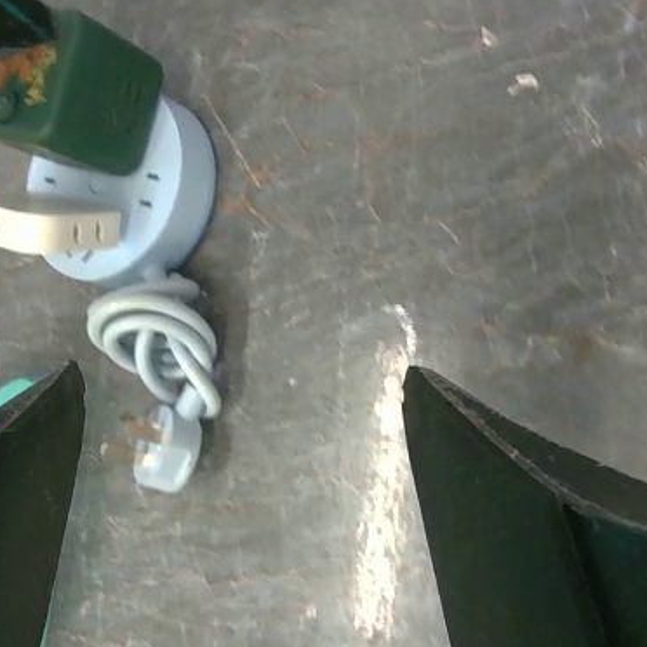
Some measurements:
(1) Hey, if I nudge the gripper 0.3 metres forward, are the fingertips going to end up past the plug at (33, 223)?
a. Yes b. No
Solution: a. Yes
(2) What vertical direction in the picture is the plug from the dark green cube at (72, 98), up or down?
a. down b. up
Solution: a. down
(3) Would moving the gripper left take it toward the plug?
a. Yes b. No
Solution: a. Yes
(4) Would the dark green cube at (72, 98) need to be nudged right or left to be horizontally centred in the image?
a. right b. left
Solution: a. right
